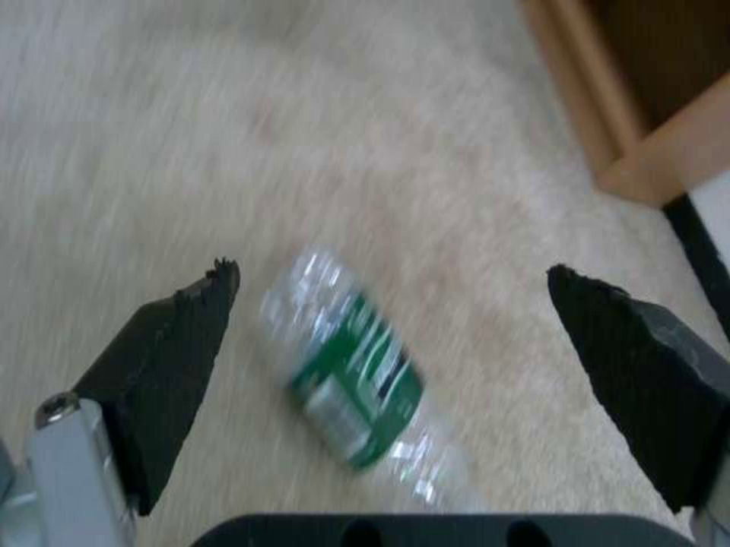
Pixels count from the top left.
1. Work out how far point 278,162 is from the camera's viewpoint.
28.0 centimeters
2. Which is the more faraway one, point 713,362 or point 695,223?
point 695,223
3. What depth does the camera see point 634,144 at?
60.6 centimeters
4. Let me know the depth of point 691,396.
7.3 centimeters
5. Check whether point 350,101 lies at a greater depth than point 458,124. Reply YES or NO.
NO
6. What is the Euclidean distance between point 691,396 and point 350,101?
32.6 centimeters
